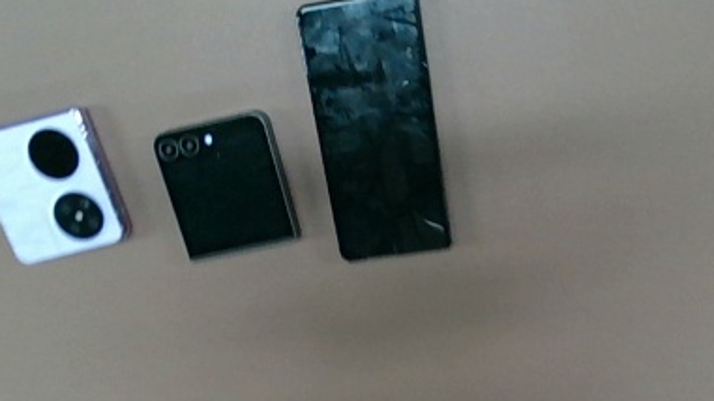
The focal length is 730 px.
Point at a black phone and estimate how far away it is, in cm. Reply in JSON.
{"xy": [364, 44], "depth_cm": 42.0}
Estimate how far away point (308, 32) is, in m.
0.420
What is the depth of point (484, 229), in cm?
47.1
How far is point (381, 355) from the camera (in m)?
0.505
